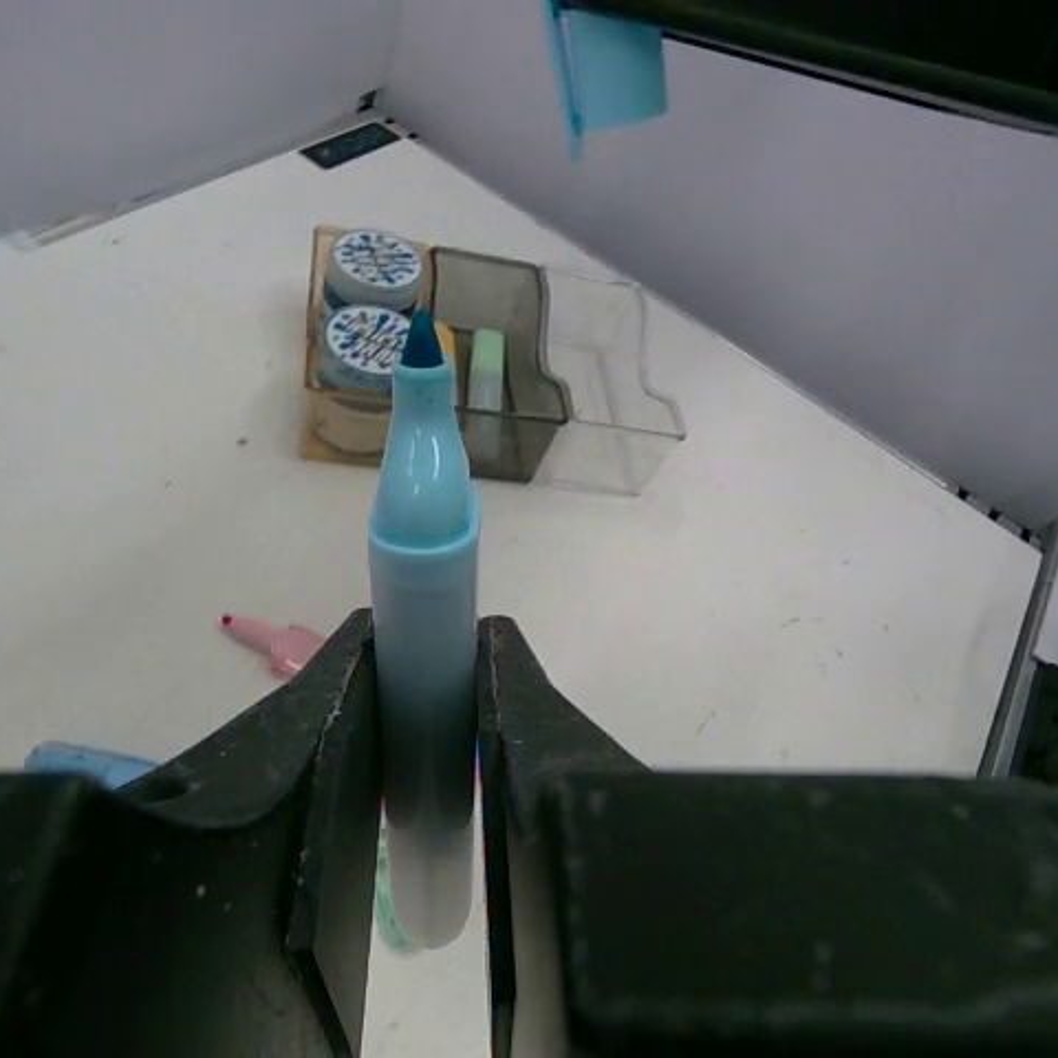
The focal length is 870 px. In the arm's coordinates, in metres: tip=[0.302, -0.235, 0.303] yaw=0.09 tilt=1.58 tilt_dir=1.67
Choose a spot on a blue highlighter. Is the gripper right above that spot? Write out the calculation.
Blue highlighter: at (426, 501)
Where the gripper would land: (280, 998)
Offset right in the image ~ -0.012 m, ignoring height (the point only appears right of the landing spot because of the viewpoint)
Offset up in the image ~ -0.012 m, ignoring height (the point only appears above the landing spot because of the viewpoint)
Image right, in the arm's axes = (cos(yaw), sin(yaw)) = (cos(0.09), sin(0.09)) = (0.996, 0.090)
Image up, in the arm's axes = (-sin(yaw), cos(yaw)) = (-0.090, 0.996)
Move = offset right * image right + offset up * image up = -0.012 * (0.996, 0.090) + (-0.012) * (-0.090, 0.996) = (-0.011, -0.013) m
New position = tip + move = (0.302, -0.235) + (-0.011, -0.013) = (0.291, -0.248) m
Distance to move = sqrt((-0.011)**2 + (-0.013)**2) = 0.017 m
Lined up (within 0.02 m)? 0.017 < 0.02, so yes
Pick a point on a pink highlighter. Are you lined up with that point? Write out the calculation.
Pink highlighter: at (289, 649)
Where the gripper would land: (280, 998)
Offset right in the image ~ -0.021 m
Offset up in the image ~ 0.162 m
Image right, in the arm's axes = (cos(yaw), sin(yaw)) = (cos(0.09), sin(0.09)) = (0.996, 0.090)
Image up, in the arm's axes = (-sin(yaw), cos(yaw)) = (-0.090, 0.996)
Move = offset right * image right + offset up * image up = -0.021 * (0.996, 0.090) + 0.162 * (-0.090, 0.996) = (-0.035, 0.159) m
New position = tip + move = (0.302, -0.235) + (-0.035, 0.159) = (0.267, -0.076) m
Distance to move = sqrt((-0.035)**2 + 0.159**2) = 0.163 m
Lined up (within 0.02 m)? 0.163 >= 0.02, so no
